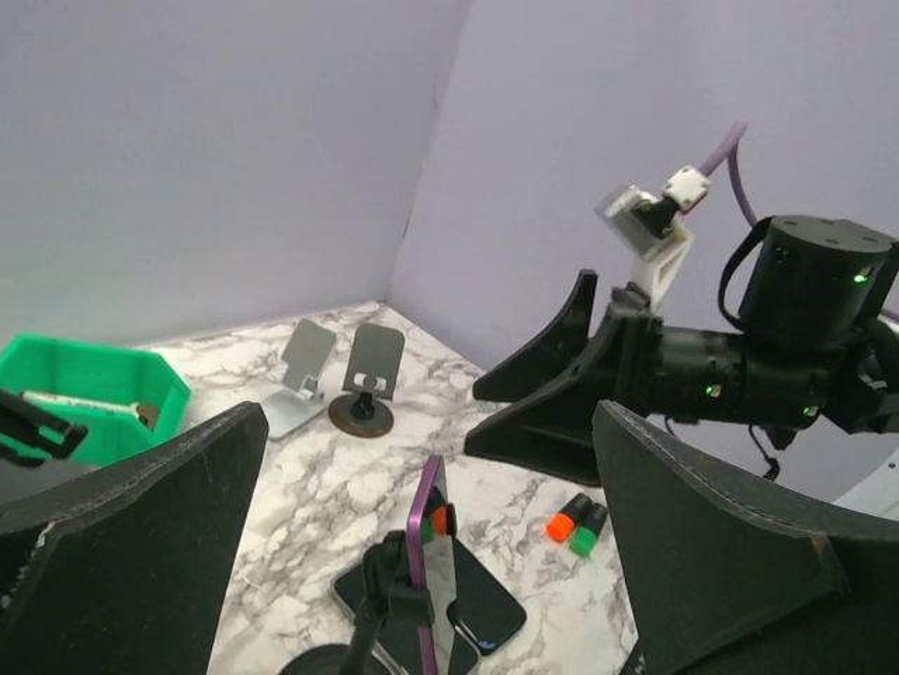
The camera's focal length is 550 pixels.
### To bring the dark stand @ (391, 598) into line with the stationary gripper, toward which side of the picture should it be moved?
Right

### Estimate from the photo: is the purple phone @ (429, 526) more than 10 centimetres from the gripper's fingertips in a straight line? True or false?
True

